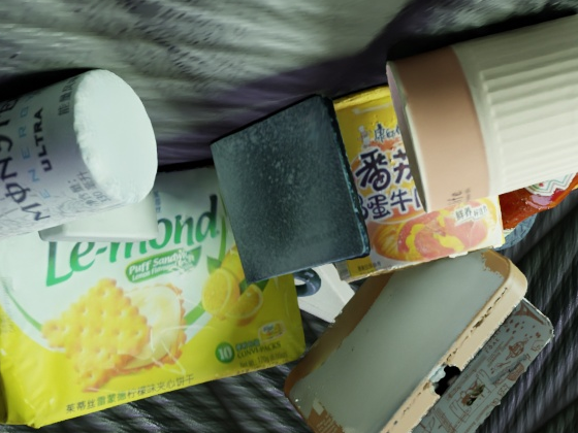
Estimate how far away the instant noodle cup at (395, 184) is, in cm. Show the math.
Endpoints: (383, 87), (383, 272)
Physical size: about 12.1 cm
Size in pixels = 272 - 87 = 185 px
Focal length: about 950 px
Distance from the camera = focal length * physical size / size in pixels = 950 * 12.1 / 185 = 62.1 cm
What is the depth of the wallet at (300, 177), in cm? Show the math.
Endpoints: (267, 116), (309, 268)
Physical size: about 9.8 cm
Size in pixels = sqrt((309 - 267)^2 + (268 - 116)^2) = 158 px
Distance from the camera = focal length * physical size / size in pixels = 950 * 9.8 / 158 = 58.9 cm
